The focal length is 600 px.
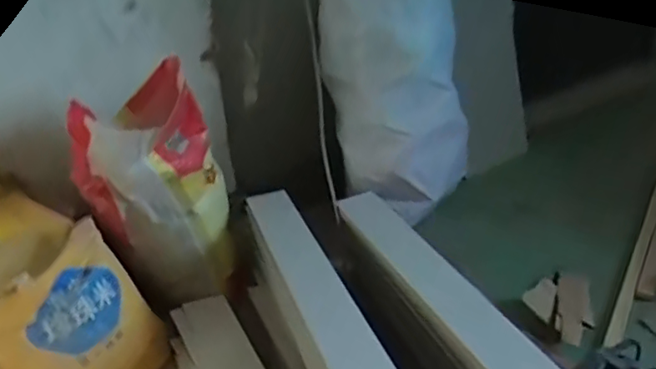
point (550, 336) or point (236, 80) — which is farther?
point (236, 80)

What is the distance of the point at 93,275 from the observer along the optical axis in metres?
1.15

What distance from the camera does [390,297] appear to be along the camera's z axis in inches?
47.27

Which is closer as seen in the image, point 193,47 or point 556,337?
point 556,337

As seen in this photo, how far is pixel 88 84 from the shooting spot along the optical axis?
4.460 ft

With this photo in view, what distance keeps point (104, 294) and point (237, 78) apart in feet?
1.91

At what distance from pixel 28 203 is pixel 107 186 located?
0.579ft

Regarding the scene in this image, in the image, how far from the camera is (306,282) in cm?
138.3

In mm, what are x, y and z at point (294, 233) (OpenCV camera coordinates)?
(-75, 109, 1340)

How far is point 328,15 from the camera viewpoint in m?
1.38

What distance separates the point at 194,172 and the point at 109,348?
1.266ft

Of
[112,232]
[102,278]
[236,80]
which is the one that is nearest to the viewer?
[102,278]

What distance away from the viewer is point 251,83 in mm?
1524

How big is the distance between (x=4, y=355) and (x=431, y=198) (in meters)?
0.99

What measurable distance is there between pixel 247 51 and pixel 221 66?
0.08 m

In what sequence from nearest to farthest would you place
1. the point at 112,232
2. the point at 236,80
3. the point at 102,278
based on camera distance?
1. the point at 102,278
2. the point at 112,232
3. the point at 236,80

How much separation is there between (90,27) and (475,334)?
3.591ft

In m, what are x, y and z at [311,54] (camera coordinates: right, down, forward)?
(-0.033, -0.266, 1.232)

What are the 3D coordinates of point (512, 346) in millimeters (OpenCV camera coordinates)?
(417, 364, 1356)

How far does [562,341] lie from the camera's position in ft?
3.96

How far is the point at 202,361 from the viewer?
4.097 ft

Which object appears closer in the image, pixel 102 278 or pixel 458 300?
pixel 102 278

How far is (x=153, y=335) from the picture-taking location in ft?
4.27
